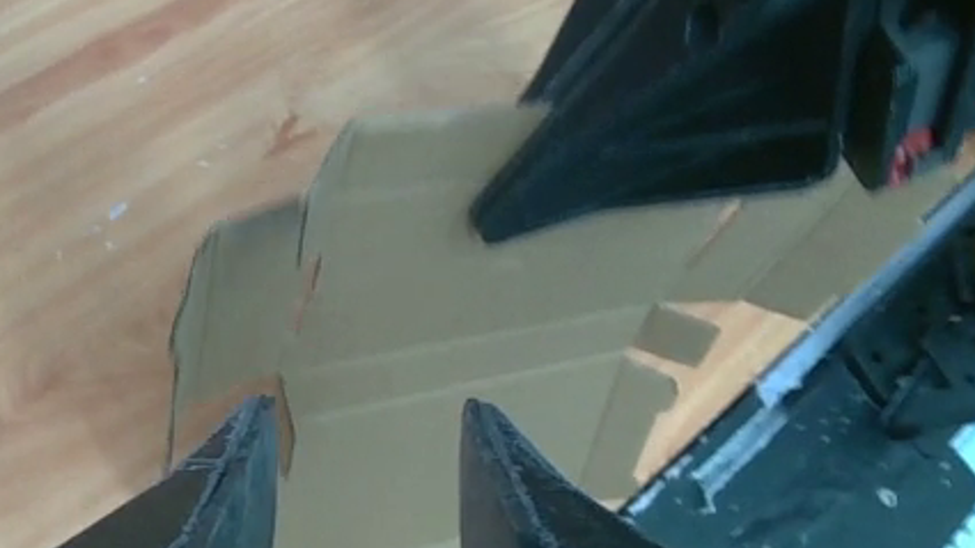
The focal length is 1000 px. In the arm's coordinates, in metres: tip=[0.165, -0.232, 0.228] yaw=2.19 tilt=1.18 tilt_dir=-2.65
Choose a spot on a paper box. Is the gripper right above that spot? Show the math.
Paper box: at (361, 315)
Spot straight below the gripper: (189, 509)
Offset right in the image: about 0.025 m
Offset up in the image: about 0.040 m
Image right, in the arm's axes = (cos(yaw), sin(yaw)) = (cos(2.19), sin(2.19)) = (-0.580, 0.814)
Image up, in the arm's axes = (-sin(yaw), cos(yaw)) = (-0.814, -0.580)
Move = offset right * image right + offset up * image up = 0.025 * (-0.580, 0.814) + 0.040 * (-0.814, -0.580) = (-0.047, -0.003) m
New position = tip + move = (0.165, -0.232) + (-0.047, -0.003) = (0.118, -0.235) m
Length of the move = sqrt((-0.047)^2 + (-0.003)^2) = 0.047 m
Lined up (within 0.02 m)? 0.047 >= 0.02, so no
